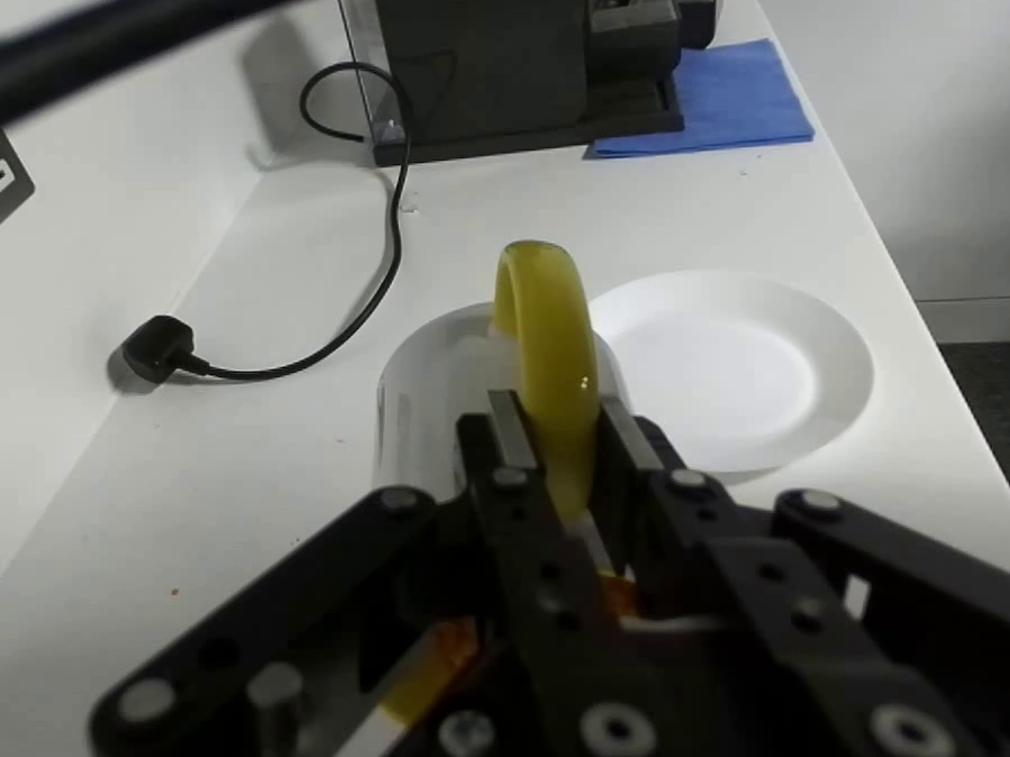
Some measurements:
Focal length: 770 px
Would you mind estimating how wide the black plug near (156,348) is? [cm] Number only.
5.1
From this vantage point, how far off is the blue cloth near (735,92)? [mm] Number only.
783
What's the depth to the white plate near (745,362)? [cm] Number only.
49.7
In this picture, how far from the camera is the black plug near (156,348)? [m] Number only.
0.580
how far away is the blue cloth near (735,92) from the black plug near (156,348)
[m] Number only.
0.621
